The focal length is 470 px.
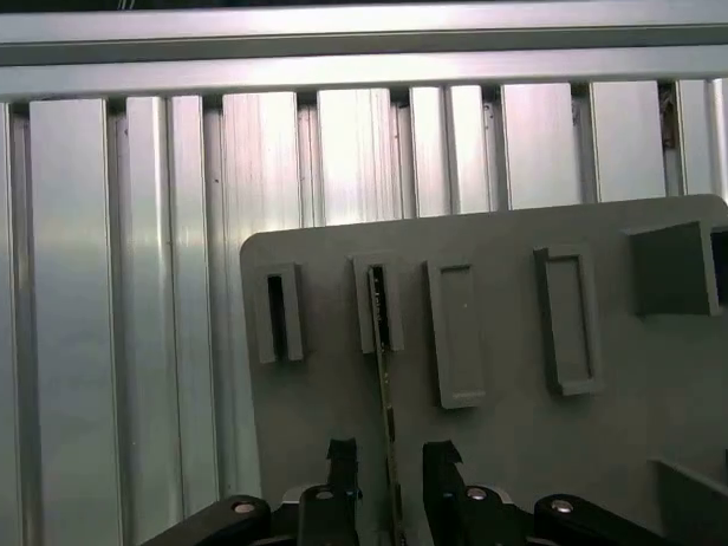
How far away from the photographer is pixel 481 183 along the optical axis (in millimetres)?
201

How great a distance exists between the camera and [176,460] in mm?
191

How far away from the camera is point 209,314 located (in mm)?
195

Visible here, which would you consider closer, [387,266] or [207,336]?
[387,266]

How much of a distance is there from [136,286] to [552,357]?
0.566ft

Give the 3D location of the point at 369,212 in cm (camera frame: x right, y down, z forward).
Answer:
(0.2, -2.6, 19.9)

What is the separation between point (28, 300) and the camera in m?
0.194

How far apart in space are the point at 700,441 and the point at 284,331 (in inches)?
6.93

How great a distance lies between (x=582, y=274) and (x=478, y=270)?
0.131ft

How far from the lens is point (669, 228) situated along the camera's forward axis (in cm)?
17.1

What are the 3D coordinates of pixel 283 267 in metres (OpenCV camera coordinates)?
(-0.029, -0.002, 0.167)

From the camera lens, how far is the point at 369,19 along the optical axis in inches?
7.94

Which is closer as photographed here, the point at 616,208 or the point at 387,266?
the point at 387,266

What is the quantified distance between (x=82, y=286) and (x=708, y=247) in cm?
23.7

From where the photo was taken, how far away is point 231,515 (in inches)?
3.89

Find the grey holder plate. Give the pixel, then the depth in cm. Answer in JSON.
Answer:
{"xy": [506, 462], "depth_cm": 18.6}

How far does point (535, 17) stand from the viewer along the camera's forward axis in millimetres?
205
